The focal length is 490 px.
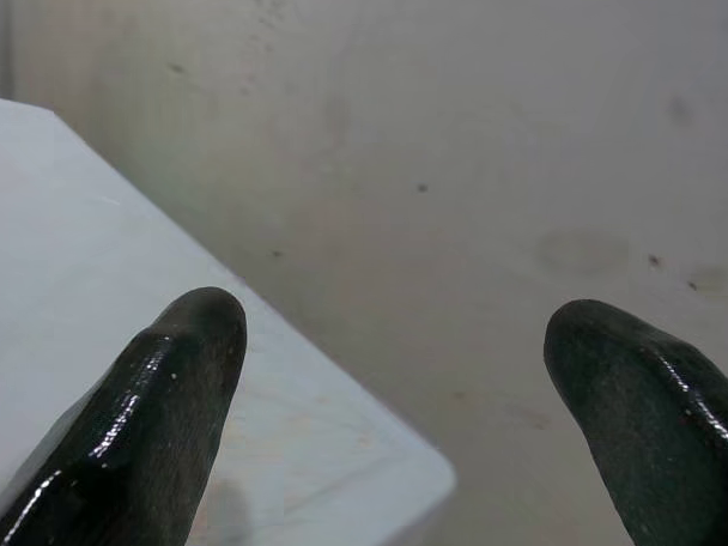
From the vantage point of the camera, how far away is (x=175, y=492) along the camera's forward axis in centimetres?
6.9

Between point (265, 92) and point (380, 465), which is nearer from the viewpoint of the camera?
point (380, 465)

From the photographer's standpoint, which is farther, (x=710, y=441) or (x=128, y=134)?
(x=128, y=134)

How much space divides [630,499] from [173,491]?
0.069 m

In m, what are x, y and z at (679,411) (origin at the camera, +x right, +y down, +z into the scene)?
(0.043, 0.019, 0.066)

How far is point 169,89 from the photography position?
82.8 cm

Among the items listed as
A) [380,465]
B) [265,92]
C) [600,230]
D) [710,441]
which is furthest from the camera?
[265,92]

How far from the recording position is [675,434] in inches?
2.59

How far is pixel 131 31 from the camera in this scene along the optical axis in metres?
0.870

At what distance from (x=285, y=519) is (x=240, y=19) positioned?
0.760 meters

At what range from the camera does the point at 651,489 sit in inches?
2.77

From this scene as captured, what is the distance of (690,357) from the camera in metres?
0.072

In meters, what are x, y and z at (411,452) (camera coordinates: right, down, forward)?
(0.029, 0.111, 0.299)

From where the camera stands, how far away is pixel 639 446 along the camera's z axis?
7.3 centimetres

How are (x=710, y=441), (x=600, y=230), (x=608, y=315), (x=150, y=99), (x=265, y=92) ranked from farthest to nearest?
(x=150, y=99)
(x=265, y=92)
(x=600, y=230)
(x=608, y=315)
(x=710, y=441)

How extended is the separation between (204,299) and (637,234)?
40.7 centimetres

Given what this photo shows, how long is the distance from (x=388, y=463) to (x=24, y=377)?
0.646 ft

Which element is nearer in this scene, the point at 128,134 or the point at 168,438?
the point at 168,438

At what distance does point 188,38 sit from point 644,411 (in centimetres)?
90.2

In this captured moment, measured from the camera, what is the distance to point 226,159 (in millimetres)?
789

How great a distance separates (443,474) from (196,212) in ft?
2.162

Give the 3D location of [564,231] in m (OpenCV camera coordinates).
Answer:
(0.182, -0.037, 0.440)

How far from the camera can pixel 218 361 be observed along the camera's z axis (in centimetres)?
8.5
